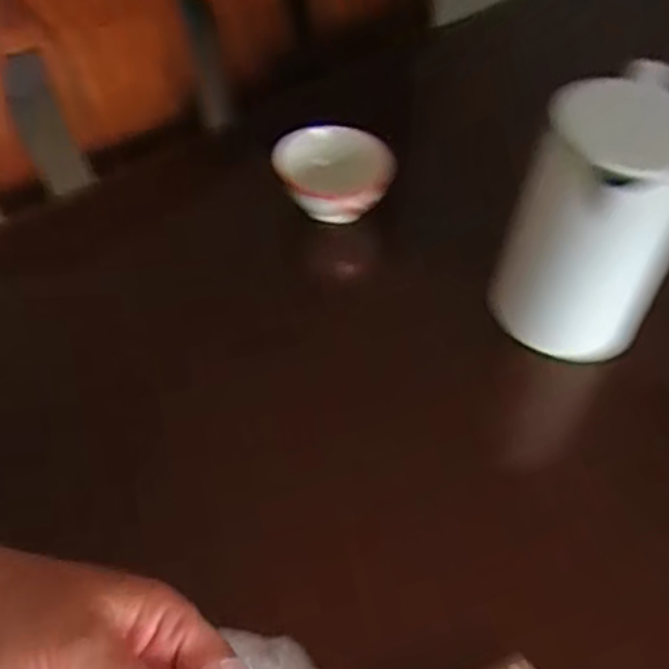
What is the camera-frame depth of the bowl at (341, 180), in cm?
86.7
